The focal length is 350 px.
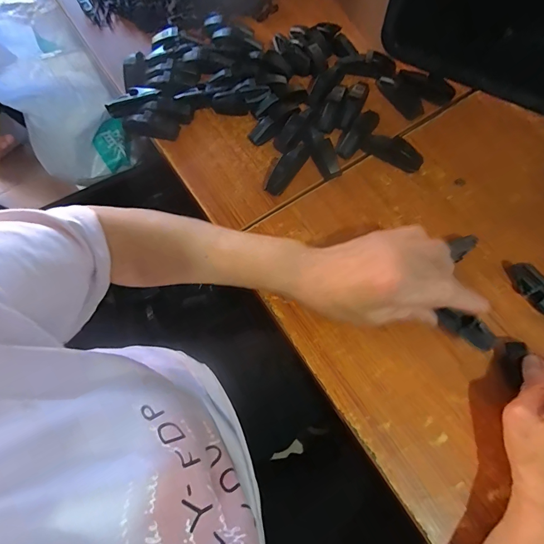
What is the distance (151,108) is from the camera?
42.5 cm

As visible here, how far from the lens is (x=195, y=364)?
0.419m

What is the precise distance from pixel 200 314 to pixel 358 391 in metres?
0.412

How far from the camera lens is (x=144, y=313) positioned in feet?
2.232

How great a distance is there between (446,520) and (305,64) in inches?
20.16

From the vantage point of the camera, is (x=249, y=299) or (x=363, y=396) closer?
(x=363, y=396)

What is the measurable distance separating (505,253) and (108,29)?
616 millimetres

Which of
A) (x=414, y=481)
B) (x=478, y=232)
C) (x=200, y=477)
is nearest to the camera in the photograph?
(x=200, y=477)

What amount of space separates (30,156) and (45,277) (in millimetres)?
1303

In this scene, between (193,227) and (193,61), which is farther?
(193,61)

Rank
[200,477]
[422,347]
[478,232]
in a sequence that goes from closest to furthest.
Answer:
[200,477] → [422,347] → [478,232]

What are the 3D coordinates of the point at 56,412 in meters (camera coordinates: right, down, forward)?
(-0.123, 0.080, 0.199)

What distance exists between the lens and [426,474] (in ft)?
0.986

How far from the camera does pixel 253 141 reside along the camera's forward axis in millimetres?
425

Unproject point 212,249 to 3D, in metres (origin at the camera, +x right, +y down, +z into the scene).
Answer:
(-0.053, -0.020, 0.305)

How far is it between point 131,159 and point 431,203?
0.673 meters

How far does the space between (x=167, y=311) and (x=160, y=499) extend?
0.476 m

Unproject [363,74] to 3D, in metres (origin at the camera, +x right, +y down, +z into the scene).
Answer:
(0.122, -0.263, 0.463)

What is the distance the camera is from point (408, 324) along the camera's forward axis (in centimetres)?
33.9

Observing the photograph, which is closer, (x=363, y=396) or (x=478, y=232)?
(x=363, y=396)

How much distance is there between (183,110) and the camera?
0.433 m

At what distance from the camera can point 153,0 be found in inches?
19.76

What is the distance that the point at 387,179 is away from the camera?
0.405 metres
